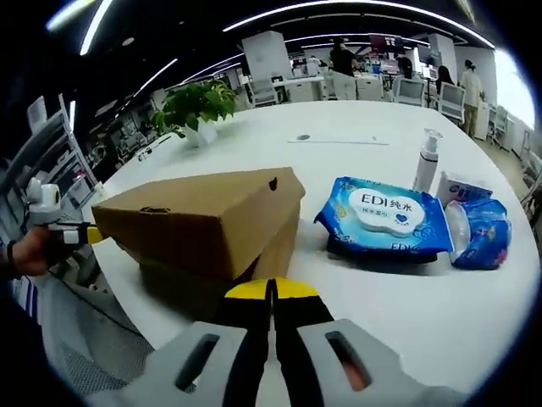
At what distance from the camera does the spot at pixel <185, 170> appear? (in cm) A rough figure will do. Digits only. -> 55
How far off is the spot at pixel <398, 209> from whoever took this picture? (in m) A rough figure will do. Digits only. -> 0.19
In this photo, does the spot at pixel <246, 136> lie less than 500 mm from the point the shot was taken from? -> nope
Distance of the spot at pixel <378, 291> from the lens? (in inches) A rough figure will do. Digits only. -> 6
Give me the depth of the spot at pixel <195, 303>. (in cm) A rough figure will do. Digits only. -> 20
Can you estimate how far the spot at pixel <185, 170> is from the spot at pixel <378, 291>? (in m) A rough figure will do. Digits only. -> 0.61
